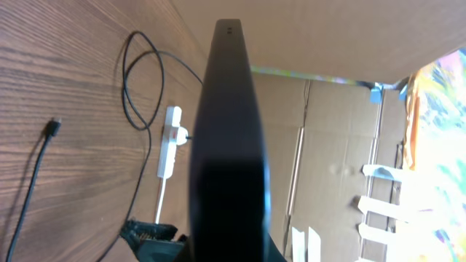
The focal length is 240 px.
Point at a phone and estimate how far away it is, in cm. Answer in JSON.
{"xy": [227, 131], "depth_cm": 5.7}
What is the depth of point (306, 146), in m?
1.027
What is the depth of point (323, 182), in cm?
101.2
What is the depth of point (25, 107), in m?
0.278
